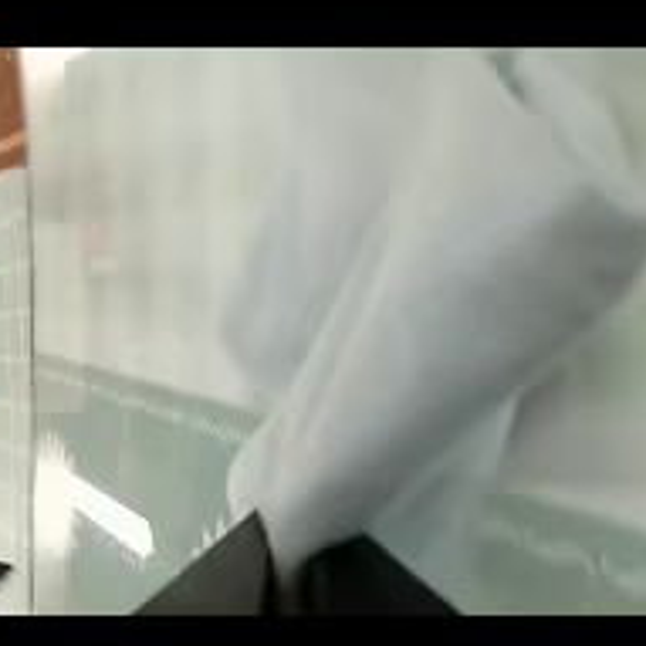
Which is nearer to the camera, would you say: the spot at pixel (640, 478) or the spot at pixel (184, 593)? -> the spot at pixel (184, 593)
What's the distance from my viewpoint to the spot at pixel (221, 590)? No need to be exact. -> approximately 136mm
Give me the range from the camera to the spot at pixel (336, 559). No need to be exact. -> approximately 156mm
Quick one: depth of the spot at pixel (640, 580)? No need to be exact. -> approximately 274mm
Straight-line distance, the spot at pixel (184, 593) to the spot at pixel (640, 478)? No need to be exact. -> approximately 194mm
